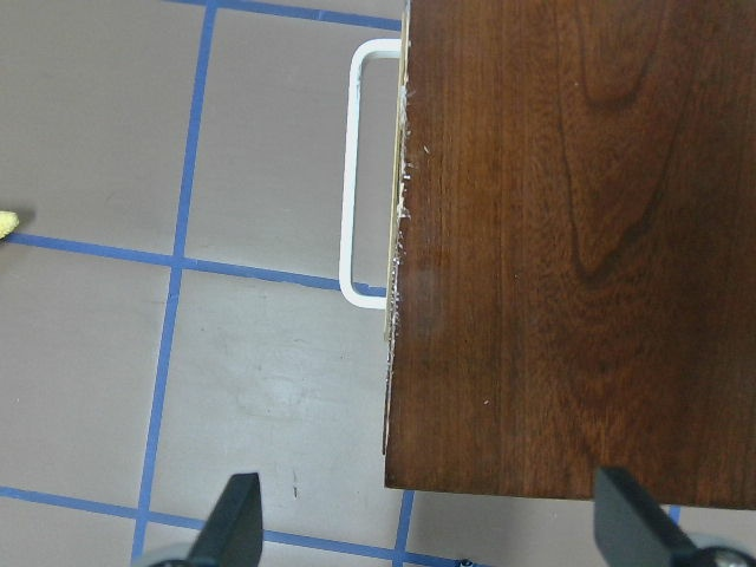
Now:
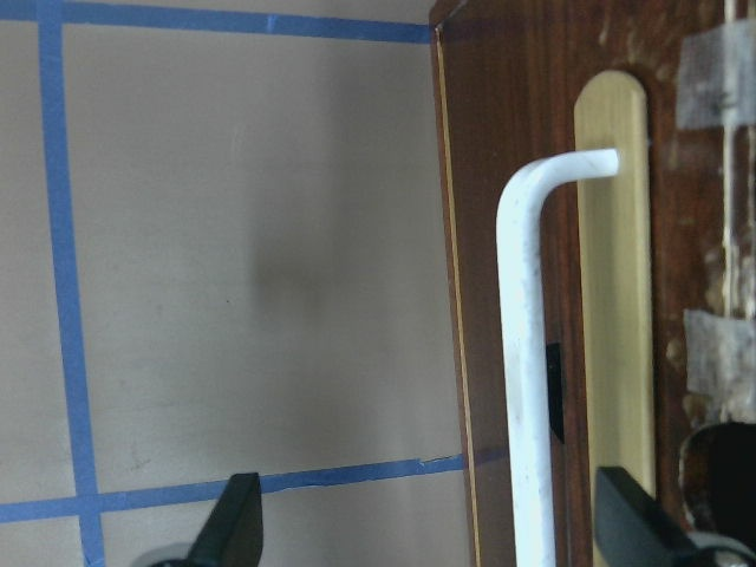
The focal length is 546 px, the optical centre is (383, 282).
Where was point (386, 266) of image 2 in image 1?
[365, 158]
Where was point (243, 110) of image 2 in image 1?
[298, 59]
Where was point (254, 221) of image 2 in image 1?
[293, 120]
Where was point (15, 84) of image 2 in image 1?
[189, 35]
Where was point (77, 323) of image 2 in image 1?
[193, 160]
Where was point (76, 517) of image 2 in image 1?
[169, 268]
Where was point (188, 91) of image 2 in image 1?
[271, 47]
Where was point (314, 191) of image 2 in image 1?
[329, 108]
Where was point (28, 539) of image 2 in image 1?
[144, 273]
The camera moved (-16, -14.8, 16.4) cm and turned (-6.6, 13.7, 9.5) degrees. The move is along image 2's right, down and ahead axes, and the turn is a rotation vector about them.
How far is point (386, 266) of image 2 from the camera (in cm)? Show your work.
In image 1: (365, 158)
Lens distortion: small
With the camera's turn undone = (365, 158) rotated by (6.6, -13.7, -9.5) degrees = (200, 99)
Shift in x = 200 - 386 = -186 px
Pixels from centre = 200 - 383 = -183 px
Depth = (focal length · move right - pixels from centre · move ahead) / shift = (546 · (-16) - (-183) · 16.4) / (-186) = (-8736 - (-3001.2)) / (-186) = -5734.8 / (-186) = 30.8 cm
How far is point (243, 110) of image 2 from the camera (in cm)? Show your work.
In image 1: (298, 59)
Lens distortion: small
With the camera's turn undone = (298, 59) rotated by (6.6, -13.7, -9.5) degrees = (99, -9)
Shift in x = 99 - 243 = -144 px
Pixels from centre = 99 - 383 = -284 px
Depth = (focal length · move right - pixels from centre · move ahead) / shift = (546 · (-16) - (-284) · 16.4) / (-144) = (-8736 - (-4657.6)) / (-144) = -4078.4 / (-144) = 28.3 cm
